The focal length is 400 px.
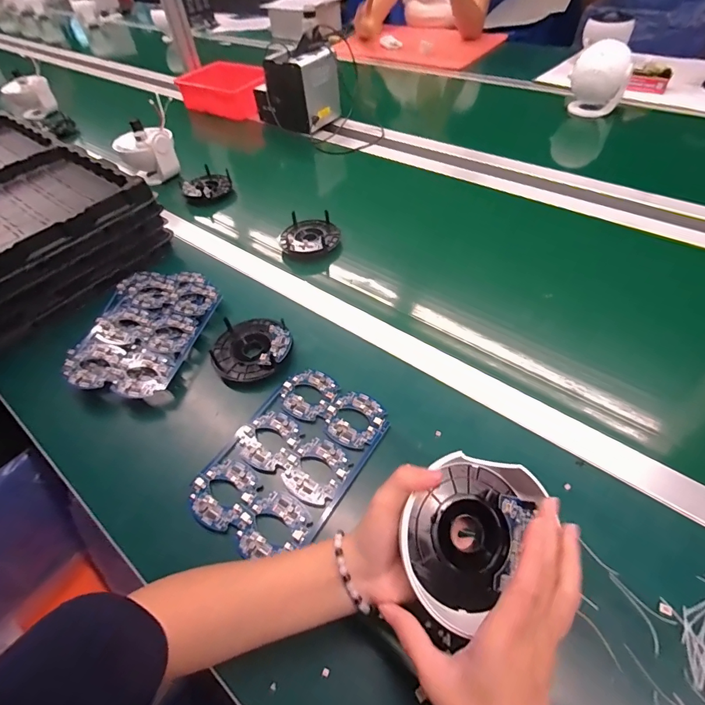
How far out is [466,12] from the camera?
132.0 centimetres

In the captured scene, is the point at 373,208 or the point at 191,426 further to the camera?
the point at 373,208

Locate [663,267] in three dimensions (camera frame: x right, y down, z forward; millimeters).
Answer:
(620, -169, 799)

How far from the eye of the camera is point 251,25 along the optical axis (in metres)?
1.80

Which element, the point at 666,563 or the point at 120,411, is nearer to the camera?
the point at 666,563

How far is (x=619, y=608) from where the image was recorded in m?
0.32

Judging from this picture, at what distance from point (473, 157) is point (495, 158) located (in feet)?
0.16

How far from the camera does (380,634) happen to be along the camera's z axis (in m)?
0.32

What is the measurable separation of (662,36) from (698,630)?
2.29m

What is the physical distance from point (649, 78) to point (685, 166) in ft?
0.78

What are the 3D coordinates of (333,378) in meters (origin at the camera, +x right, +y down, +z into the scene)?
(-0.023, 0.031, 0.485)

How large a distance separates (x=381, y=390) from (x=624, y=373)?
708mm

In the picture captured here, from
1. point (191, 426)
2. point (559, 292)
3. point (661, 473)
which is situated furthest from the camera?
point (559, 292)

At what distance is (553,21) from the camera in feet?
6.52

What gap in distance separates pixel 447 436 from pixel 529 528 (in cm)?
18.6

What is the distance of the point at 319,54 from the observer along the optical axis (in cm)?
90.7

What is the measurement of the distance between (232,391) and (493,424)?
30.4cm

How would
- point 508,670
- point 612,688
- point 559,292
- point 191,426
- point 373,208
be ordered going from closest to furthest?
point 508,670 → point 612,688 → point 191,426 → point 559,292 → point 373,208

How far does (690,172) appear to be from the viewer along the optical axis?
103.0 cm

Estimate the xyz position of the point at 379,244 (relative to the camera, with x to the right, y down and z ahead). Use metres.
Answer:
(0.077, -0.312, 1.158)

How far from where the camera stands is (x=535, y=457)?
0.41m

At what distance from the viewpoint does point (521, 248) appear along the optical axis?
99.9 cm

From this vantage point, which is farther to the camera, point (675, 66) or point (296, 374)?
point (675, 66)
